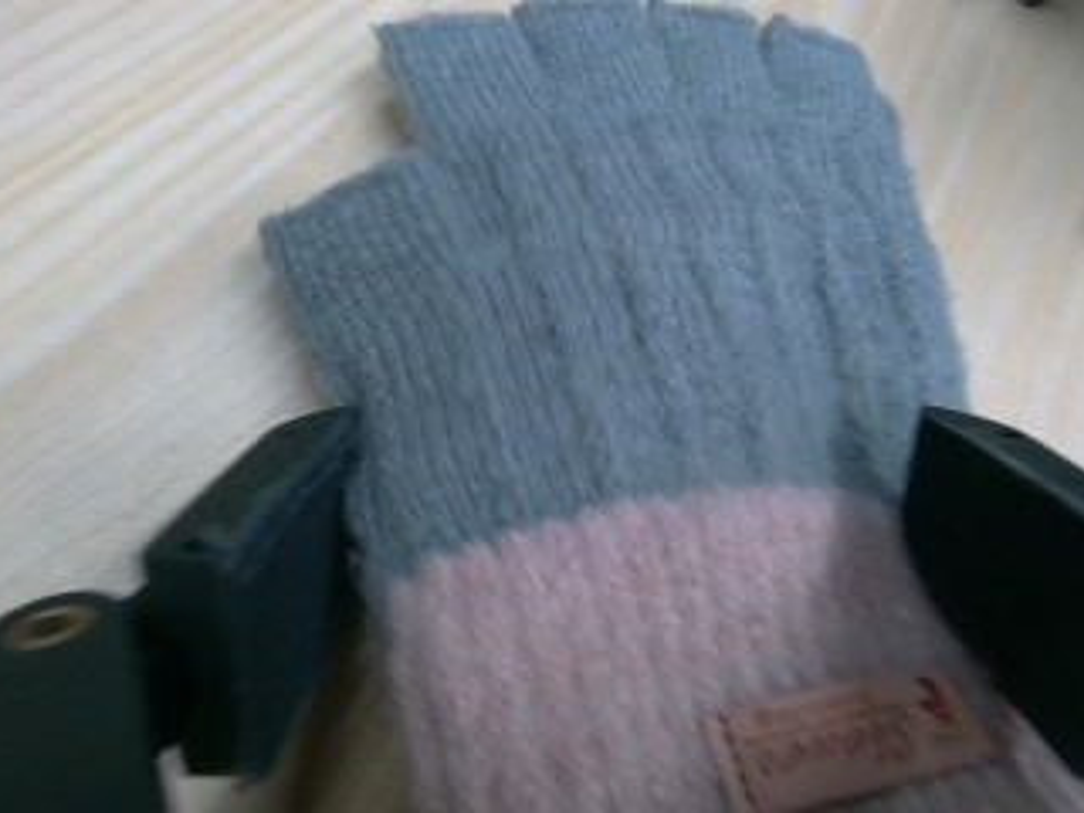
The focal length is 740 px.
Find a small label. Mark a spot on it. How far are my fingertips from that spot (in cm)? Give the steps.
Where the fingertips would meet: pixel (631, 455), depth ≈ 11.4 cm
Small label: pixel (821, 746), depth ≈ 7.7 cm
Ahead = object depth - fingertip depth = 7.7 - 11.4 = -3.7 cm
Right of the fingertips ≈ 1.7 cm
Down from the fingertips ≈ 2.8 cm
Distance = √(ahead² + right² + down²) = √((-3.7)² + 1.7² + 2.8²) = 4.9 cm
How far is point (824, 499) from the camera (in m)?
0.092
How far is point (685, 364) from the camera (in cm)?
9.4
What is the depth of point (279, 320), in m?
0.115
